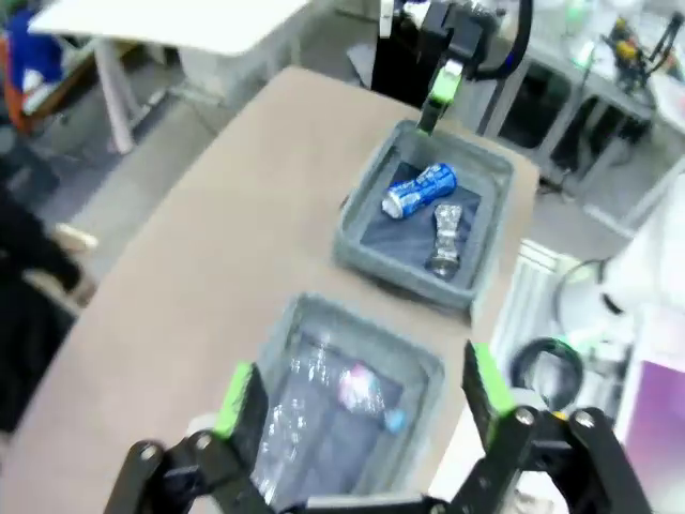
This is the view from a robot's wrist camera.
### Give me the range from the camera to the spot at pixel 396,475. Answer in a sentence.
I'd say 42.1 centimetres.

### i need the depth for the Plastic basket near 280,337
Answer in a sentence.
I'd say 44.6 centimetres.

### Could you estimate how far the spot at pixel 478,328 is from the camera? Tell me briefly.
57.7 centimetres from the camera.

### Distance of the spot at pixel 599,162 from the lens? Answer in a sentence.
The spot at pixel 599,162 sits about 147.9 centimetres away.

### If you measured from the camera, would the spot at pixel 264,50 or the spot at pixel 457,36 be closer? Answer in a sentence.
That's the spot at pixel 457,36.

